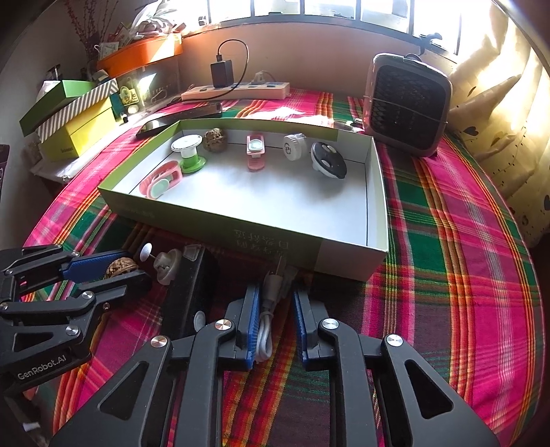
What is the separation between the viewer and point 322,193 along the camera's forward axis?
0.180 metres

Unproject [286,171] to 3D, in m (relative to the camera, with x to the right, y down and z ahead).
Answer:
(0.013, -0.058, 0.201)

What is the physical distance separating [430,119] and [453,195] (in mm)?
98

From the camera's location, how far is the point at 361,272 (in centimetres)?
11.9

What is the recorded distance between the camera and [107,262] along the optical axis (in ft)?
0.387

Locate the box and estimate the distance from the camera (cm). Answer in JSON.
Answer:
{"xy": [240, 234], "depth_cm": 12.4}

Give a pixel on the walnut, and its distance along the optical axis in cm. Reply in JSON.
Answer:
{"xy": [118, 268], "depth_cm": 11.2}

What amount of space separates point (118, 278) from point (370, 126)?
31.1cm

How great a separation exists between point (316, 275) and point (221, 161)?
0.158m

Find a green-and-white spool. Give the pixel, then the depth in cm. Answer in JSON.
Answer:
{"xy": [187, 151], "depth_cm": 19.0}

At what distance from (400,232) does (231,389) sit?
6.54 inches

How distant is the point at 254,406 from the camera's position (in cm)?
8.3

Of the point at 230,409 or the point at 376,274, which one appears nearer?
the point at 230,409

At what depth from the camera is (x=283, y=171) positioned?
20.1 cm

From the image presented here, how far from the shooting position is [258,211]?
0.168 meters

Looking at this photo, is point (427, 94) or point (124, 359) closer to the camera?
point (124, 359)

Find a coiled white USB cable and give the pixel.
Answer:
[266, 330]

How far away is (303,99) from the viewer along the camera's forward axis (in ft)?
1.236

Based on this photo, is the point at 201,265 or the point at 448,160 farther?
the point at 448,160

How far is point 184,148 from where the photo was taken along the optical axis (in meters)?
0.182

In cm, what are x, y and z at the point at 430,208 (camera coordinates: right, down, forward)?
(16.0, -2.3, 17.2)
